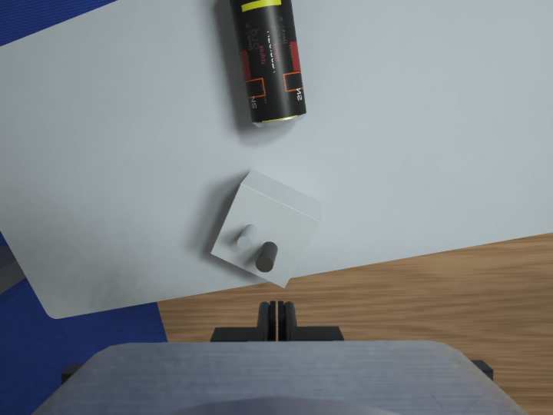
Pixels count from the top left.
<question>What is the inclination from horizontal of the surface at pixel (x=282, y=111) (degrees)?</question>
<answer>16°</answer>
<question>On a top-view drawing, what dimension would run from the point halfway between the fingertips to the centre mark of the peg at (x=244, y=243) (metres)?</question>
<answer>0.075 m</answer>
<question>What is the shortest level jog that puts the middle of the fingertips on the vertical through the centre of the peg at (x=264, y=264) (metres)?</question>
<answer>0.080 m</answer>
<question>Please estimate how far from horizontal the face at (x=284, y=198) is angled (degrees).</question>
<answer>90°</answer>
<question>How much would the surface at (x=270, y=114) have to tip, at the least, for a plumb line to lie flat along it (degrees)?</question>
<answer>83°</answer>
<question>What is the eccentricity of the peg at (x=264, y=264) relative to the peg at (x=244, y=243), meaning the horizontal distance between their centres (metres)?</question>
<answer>0.027 m</answer>
